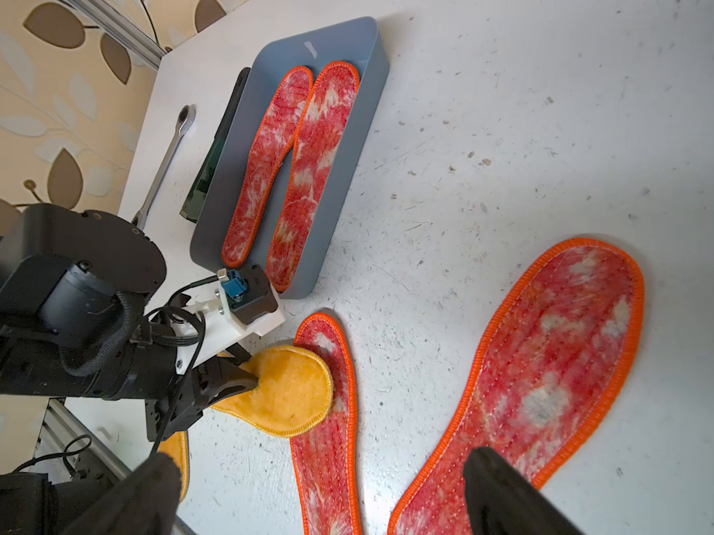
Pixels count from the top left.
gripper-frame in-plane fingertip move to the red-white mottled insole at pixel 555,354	right 146 millimetres, down 36 millimetres
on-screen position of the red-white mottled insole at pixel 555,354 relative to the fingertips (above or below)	above
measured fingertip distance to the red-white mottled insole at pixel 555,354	181 millimetres
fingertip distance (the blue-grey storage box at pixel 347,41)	376 millimetres
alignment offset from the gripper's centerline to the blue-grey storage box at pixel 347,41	right 31 millimetres, up 148 millimetres
